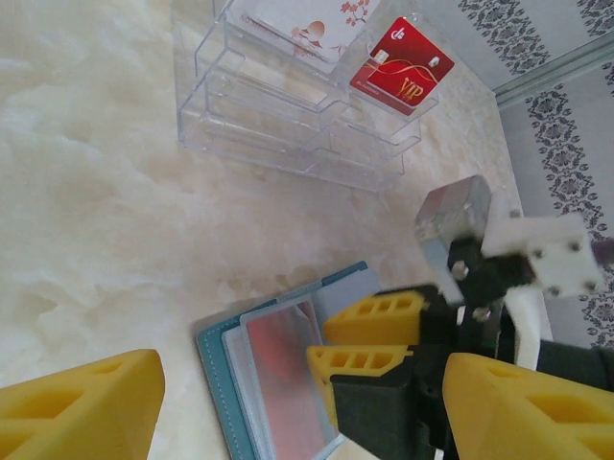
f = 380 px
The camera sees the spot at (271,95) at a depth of 11.2 inches.
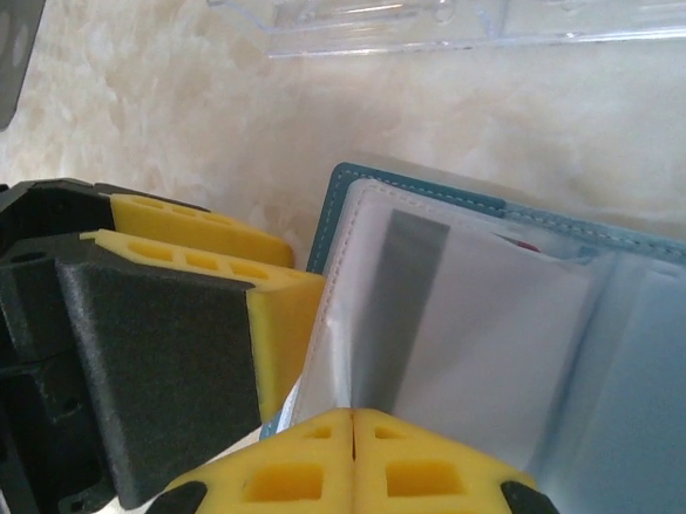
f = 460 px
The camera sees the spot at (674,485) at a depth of 3.5 inches.
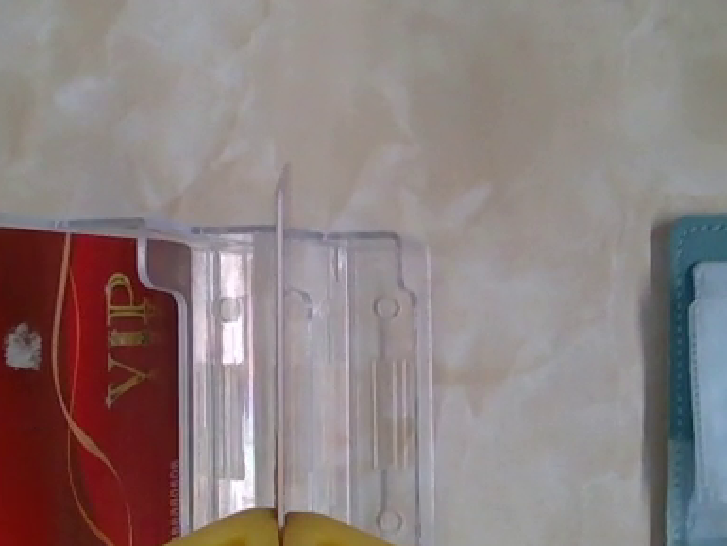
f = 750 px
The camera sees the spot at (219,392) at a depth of 8.8 inches.
